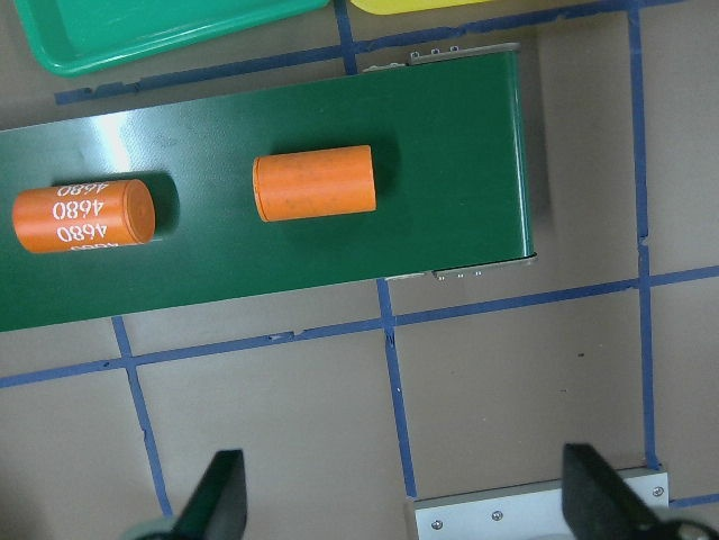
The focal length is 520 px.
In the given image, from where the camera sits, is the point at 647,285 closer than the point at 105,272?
No

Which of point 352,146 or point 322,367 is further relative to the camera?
point 322,367

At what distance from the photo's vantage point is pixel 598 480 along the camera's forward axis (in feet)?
0.404

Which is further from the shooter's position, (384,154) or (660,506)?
(660,506)

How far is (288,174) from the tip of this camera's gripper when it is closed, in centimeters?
23.8

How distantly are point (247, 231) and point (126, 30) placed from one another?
19.8cm

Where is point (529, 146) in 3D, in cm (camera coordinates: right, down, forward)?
(14.4, -10.5, 44.7)

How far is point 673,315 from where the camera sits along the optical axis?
48.3cm

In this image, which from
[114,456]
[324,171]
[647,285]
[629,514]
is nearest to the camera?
[629,514]

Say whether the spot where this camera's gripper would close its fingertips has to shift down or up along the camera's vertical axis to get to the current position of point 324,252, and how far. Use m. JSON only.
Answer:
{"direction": "up", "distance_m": 0.071}

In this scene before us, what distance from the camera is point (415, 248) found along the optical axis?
393 millimetres

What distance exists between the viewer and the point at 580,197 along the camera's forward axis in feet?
1.500

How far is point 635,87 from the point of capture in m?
0.437

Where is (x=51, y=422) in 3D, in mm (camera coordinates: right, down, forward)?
(-300, 147, 502)

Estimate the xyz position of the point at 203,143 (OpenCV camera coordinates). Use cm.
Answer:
(-11.5, -9.2, 38.0)

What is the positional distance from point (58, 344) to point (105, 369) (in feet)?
0.155

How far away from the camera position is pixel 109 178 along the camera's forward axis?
15.22 inches

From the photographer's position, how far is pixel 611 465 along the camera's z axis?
0.517 metres

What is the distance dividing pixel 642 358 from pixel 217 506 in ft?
1.567

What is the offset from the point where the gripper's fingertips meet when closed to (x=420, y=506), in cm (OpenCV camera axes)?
(4.7, 17.7, 35.9)

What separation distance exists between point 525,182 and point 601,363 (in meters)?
0.215

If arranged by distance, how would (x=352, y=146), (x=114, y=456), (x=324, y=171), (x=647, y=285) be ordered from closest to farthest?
(x=324, y=171) < (x=352, y=146) < (x=647, y=285) < (x=114, y=456)

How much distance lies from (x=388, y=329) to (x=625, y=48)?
0.311 meters

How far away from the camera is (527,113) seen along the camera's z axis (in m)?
0.441

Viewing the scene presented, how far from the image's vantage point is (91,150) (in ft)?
1.254

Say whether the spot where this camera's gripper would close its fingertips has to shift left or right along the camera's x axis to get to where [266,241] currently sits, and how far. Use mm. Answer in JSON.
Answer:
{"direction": "left", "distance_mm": 83}

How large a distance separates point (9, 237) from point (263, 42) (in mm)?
250
